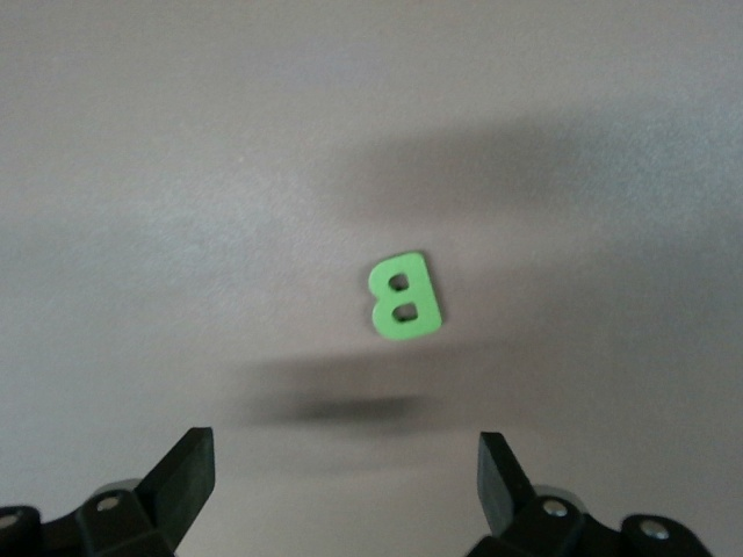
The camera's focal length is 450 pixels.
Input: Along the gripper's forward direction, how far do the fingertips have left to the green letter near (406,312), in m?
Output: Something like 0.015 m.
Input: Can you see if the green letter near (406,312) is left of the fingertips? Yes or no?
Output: No
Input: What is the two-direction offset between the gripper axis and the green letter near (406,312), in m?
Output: Move 0.023 m right and 0.050 m up.
